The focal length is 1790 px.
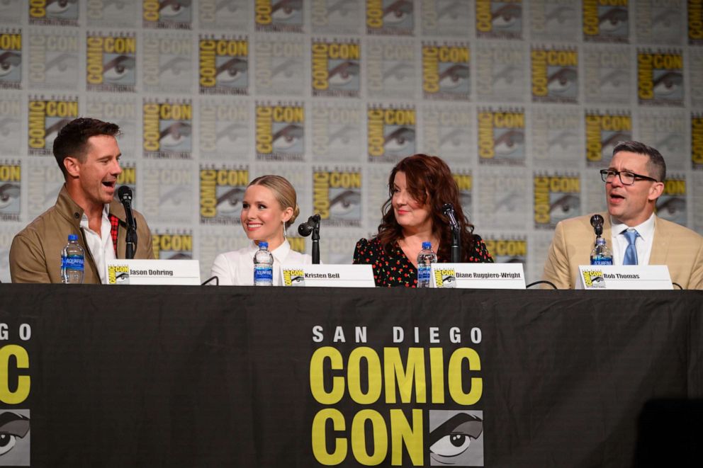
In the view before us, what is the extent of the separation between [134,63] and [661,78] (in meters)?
3.15

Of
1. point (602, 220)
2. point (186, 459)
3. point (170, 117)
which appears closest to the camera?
point (186, 459)

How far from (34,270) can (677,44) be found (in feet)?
17.5

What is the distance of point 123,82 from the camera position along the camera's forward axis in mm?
9836

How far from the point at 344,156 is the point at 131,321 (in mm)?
5213

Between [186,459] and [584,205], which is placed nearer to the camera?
[186,459]

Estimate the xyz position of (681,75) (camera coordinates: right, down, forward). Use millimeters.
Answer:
(1973, -949, 10711)

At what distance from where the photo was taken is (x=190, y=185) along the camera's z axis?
9844 mm

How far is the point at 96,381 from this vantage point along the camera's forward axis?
4895 millimetres

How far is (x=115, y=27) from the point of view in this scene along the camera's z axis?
9.87m

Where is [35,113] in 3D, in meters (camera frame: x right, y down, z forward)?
(-1.70, -0.65, 9.64)

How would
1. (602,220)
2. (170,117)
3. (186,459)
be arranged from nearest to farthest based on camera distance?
(186,459)
(602,220)
(170,117)

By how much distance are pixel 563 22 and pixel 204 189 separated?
241 centimetres

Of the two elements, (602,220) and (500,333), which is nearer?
(500,333)

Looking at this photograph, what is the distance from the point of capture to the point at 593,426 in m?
5.19

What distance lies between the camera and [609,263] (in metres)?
6.70

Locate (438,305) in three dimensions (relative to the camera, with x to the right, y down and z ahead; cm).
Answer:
(25, 21, 521)

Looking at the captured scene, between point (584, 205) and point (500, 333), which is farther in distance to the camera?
point (584, 205)

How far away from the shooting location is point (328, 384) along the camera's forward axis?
505 centimetres

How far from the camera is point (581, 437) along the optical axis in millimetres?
5172

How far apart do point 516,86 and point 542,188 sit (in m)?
0.62

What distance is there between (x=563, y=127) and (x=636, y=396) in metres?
5.37

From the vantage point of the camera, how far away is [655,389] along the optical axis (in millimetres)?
5273
